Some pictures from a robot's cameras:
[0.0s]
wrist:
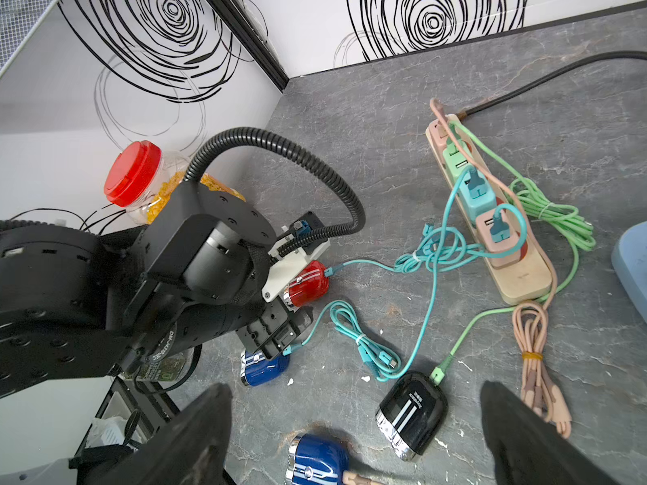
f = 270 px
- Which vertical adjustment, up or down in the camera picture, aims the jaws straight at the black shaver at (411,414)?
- Shift down, then it points at the black shaver at (411,414).
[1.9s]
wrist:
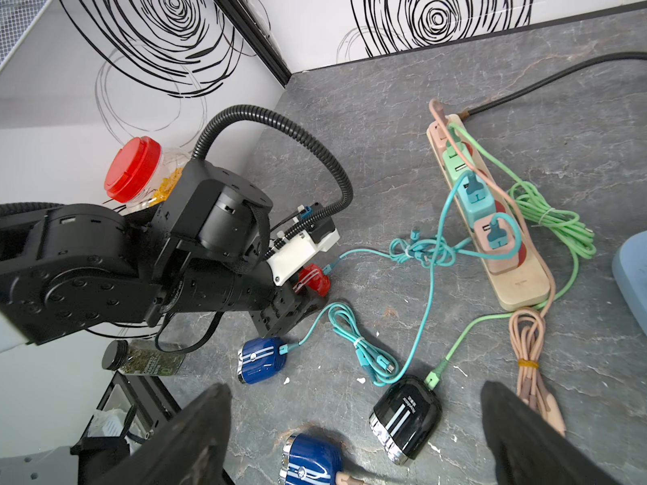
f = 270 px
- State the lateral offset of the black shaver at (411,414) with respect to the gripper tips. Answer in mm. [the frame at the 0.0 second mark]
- 53 millimeters right, approximately.
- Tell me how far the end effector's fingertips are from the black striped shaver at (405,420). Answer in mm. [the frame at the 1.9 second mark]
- About 208 millimeters from the black striped shaver at (405,420).
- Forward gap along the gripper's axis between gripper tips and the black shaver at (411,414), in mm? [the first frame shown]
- The black shaver at (411,414) is 105 millimeters ahead.
